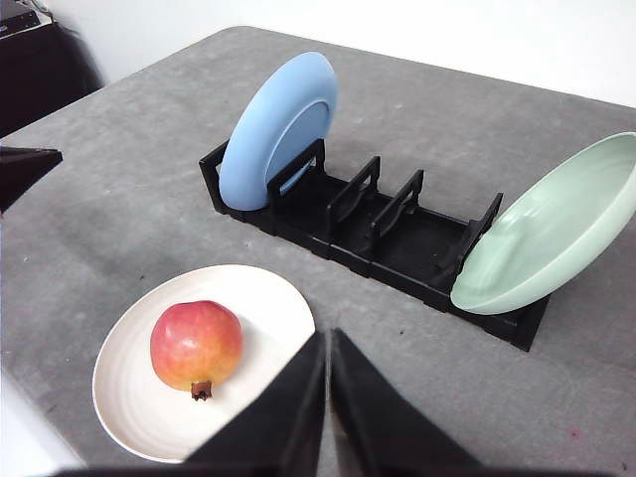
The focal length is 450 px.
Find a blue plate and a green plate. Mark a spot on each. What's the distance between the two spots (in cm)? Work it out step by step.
Blue plate: pixel (288, 114), depth ~ 44.6 cm
Green plate: pixel (551, 234), depth ~ 42.1 cm
Offset across the image ~ 27.4 cm
Depth offset = 44.6 - 42.1 = 2.5 cm
Distance = sqrt(offset across the image**2 + depth offset**2) = sqrt(27.4**2 + 2.5**2) = 27.5 cm
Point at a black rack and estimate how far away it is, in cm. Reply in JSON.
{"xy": [411, 247], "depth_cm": 50.2}
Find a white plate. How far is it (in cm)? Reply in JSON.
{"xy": [153, 419], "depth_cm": 38.7}
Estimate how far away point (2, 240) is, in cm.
57.9
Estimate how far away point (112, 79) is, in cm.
157.4
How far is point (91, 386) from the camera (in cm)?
39.4
